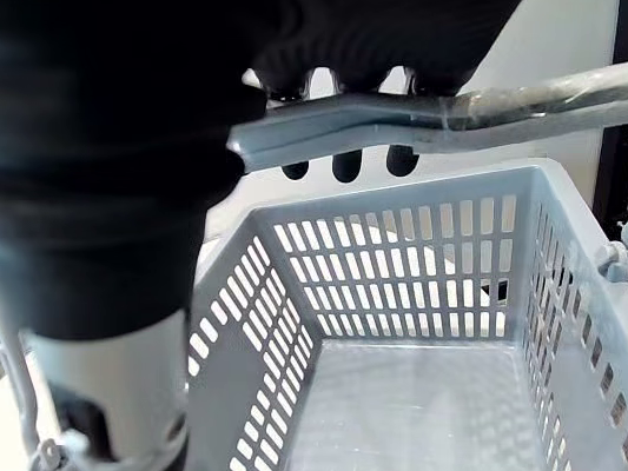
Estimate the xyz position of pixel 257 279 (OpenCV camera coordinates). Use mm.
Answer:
(-55, 43, 345)

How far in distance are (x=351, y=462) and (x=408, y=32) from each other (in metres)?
0.360

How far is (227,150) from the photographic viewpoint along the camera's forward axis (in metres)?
0.063

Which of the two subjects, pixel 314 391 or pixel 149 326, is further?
pixel 314 391

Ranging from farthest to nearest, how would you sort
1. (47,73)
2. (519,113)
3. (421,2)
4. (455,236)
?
(455,236) > (519,113) > (421,2) > (47,73)

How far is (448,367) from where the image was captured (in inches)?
14.38

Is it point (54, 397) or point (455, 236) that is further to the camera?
point (455, 236)

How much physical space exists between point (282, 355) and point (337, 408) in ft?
0.258

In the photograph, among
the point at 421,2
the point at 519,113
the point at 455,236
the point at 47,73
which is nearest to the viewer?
the point at 47,73

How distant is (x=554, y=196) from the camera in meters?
0.238

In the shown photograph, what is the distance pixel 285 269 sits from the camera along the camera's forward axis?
14.42 inches

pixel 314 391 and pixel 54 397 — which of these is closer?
pixel 54 397

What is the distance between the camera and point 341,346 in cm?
42.1

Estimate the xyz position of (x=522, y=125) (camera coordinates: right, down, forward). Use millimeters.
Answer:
(52, -27, 92)

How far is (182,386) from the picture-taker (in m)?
0.085

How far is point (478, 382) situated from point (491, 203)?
0.169 metres

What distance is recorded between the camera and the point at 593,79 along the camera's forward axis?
7.7cm

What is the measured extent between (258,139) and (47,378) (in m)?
0.081

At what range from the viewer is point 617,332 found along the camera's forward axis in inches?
6.20

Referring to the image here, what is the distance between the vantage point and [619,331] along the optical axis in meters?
0.156

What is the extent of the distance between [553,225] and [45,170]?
27.0cm

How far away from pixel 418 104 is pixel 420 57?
16mm

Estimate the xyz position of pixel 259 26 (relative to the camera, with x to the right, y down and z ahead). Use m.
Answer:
(-0.008, -0.031, 0.052)
